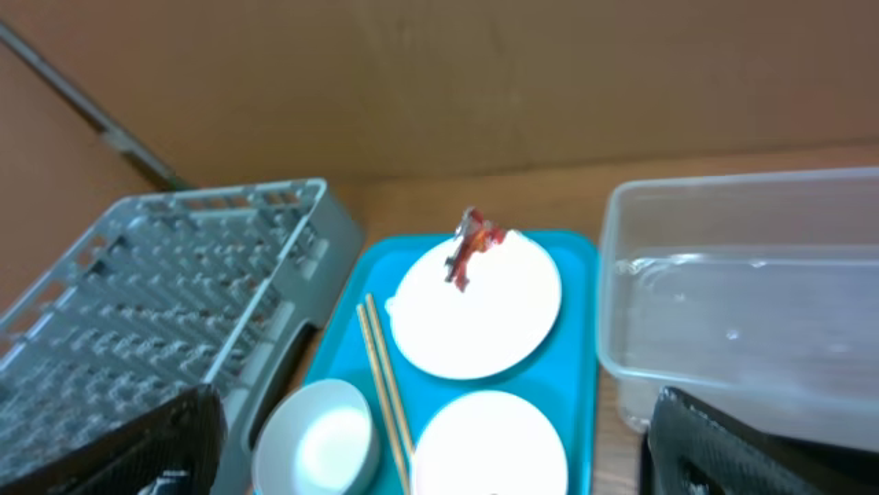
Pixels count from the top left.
**Question:** How far do the fingertips need to slide left or right to match up with the white bowl at (319,453)?
**Answer:** 11.8 centimeters to the left.

**Question:** Forward distance along the gripper's axis, fingertips to the white bowl at (319,453)?
**Answer:** Approx. 24.4 centimeters.

**Question:** To aim at the white bowl at (319,453), must I shift up or down in what my camera sees?
**Answer:** Down.

